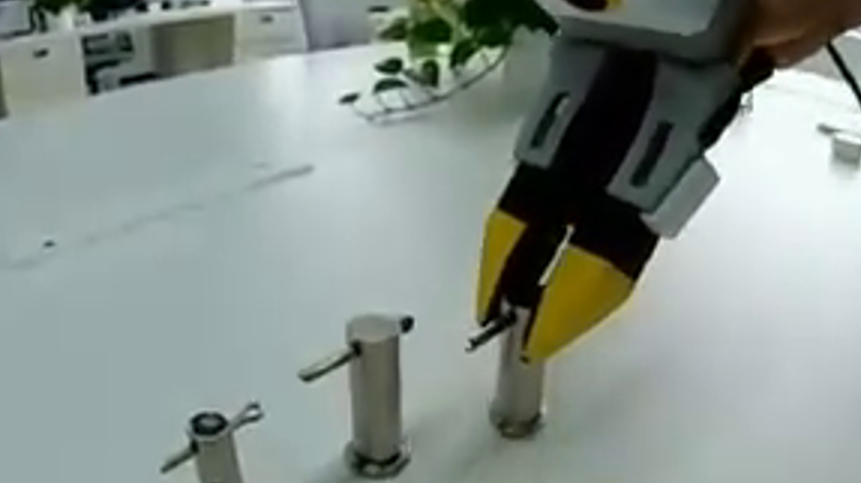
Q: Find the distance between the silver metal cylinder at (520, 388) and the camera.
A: 25.8 centimetres
